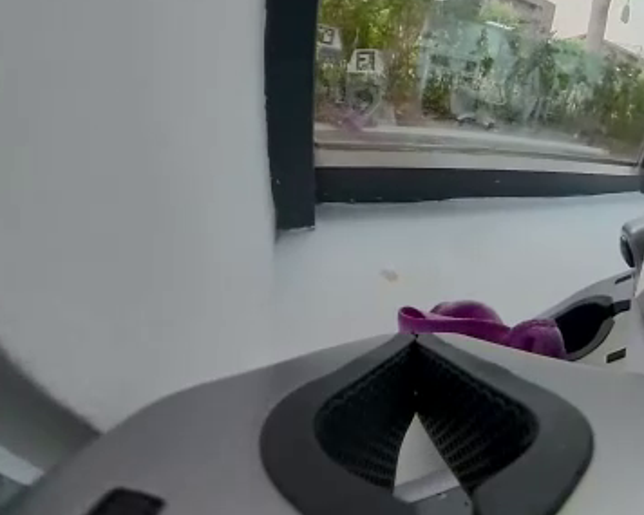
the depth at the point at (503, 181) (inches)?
13.1 inches
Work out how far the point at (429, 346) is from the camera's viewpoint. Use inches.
3.7 inches
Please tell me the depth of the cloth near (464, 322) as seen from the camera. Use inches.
5.1 inches
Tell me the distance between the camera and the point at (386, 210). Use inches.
13.2 inches
